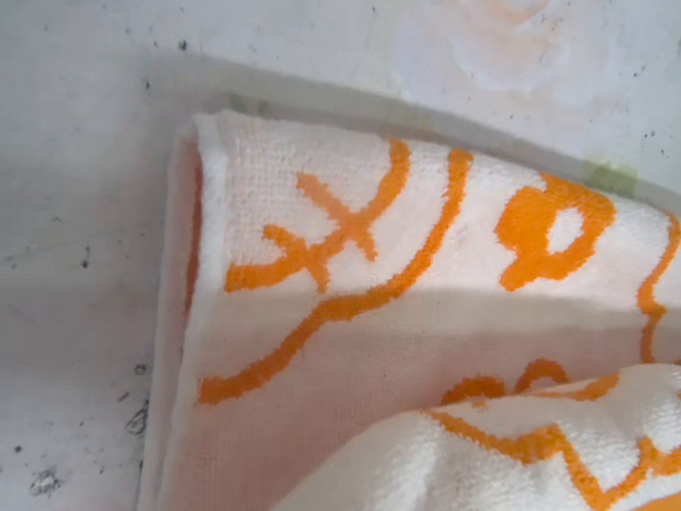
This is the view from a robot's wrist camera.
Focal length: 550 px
Is it pixel (17, 412) or pixel (628, 54) that's closer to the camera? Answer in a sentence. Out of pixel (17, 412) and pixel (628, 54), closest to the camera is pixel (17, 412).
Need depth of pixel (340, 344) from the camera. Answer in a sentence. The distance between the lens and pixel (340, 344) is 151 millimeters.
Q: distance between pixel (295, 364) and pixel (17, 412)? Answer in a sentence. In the real scene, pixel (295, 364) and pixel (17, 412) are separated by 64 millimeters, point to point.
How far is pixel (295, 364) from me, looking through this camera? Answer in a sentence. Looking through the camera, pixel (295, 364) is about 144 millimeters away.
Please compare pixel (552, 89) and pixel (169, 368) and say which is nearer to the camera. Answer in a sentence. Of the two, pixel (552, 89) and pixel (169, 368), the one nearest the camera is pixel (169, 368).
Tell me the distance from the camera to pixel (58, 460). Answer in a sentence. Pixel (58, 460) appears at a camera distance of 125 millimeters.
What's the spatial distance between pixel (628, 54) and pixel (58, 460)? Answer in a sentence. In the real scene, pixel (628, 54) and pixel (58, 460) are separated by 228 millimeters, point to point.
dist pixel (340, 344) to pixel (552, 89)? Answer in a sentence. Pixel (552, 89) lies at a distance from pixel (340, 344) of about 116 millimeters.
